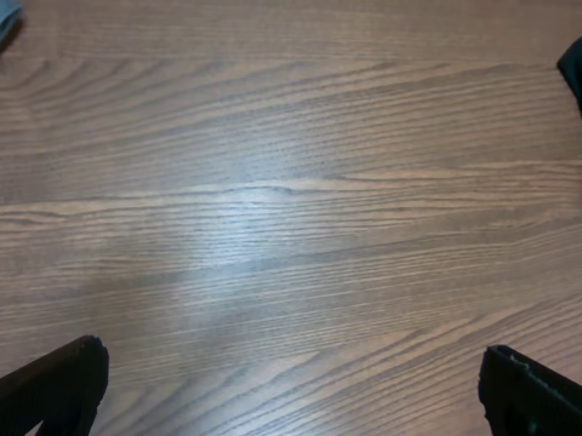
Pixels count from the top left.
For this image, determine the depth of pixel column 387, row 246. I need it in mm. Format: JSON Answer: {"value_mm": 398}
the depth at pixel column 458, row 360, in mm? Format: JSON Answer: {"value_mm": 405}
Figure out whether pixel column 438, row 40 or pixel column 1, row 161 is nearer the camera. Format: JSON Answer: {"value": "pixel column 1, row 161"}
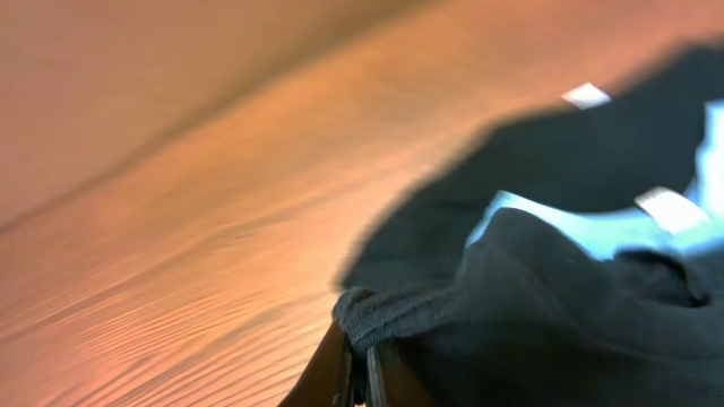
For this image, determine the depth of pixel column 657, row 248. I need it in mm. Format: JSON Answer: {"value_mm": 260}
the depth at pixel column 117, row 147, in mm? Format: JSON Answer: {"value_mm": 461}
Figure out whether pixel column 403, row 382 or pixel column 658, row 256 is nearer the camera. Format: JSON Answer: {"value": "pixel column 403, row 382"}
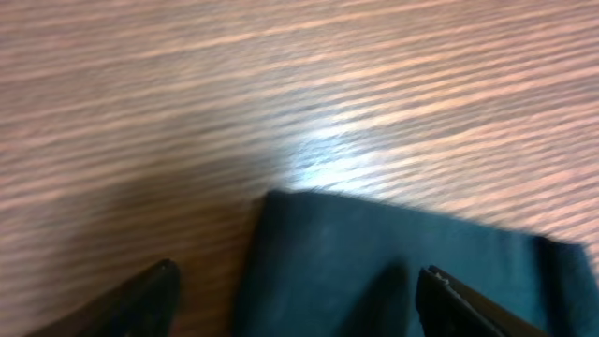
For this image, determine the depth of pixel column 533, row 135. I need it in mm. Format: JSON Answer: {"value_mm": 129}
the depth at pixel column 239, row 315, in mm? Format: JSON Answer: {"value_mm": 103}
Figure out whether pixel column 495, row 92 or pixel column 97, row 315 is nearer the camera. Format: JSON Answer: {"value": "pixel column 97, row 315"}
